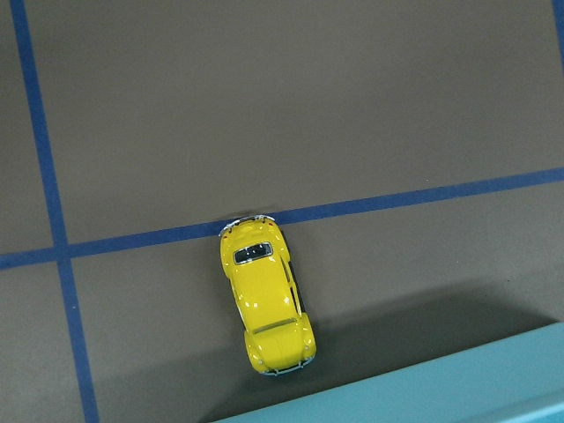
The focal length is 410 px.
depth of the point at (498, 144) ... 30.6 centimeters.
depth to the point at (24, 33) ... 29.8 centimeters.
Distance (the point at (109, 248), the point at (24, 33)) ... 17.1 centimeters.
the point at (30, 221) depth ... 29.9 centimeters.
lens-to-point at (404, 160) distance ... 30.5 centimeters.
the point at (414, 316) z-depth ... 30.5 centimeters.
